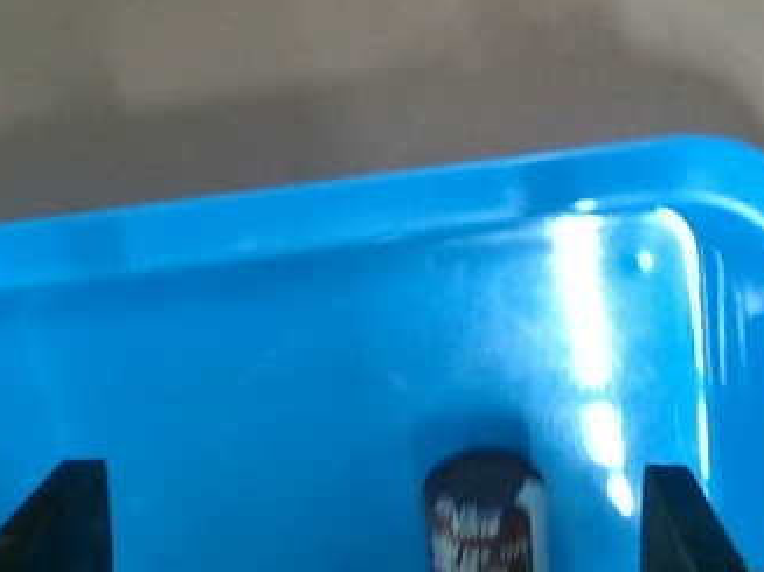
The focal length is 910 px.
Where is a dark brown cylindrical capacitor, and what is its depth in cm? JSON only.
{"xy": [484, 498], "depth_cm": 21.1}
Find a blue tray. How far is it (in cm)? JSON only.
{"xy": [272, 358], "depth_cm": 22.3}
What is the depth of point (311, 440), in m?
0.230
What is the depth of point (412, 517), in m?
0.236
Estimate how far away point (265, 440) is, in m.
0.230
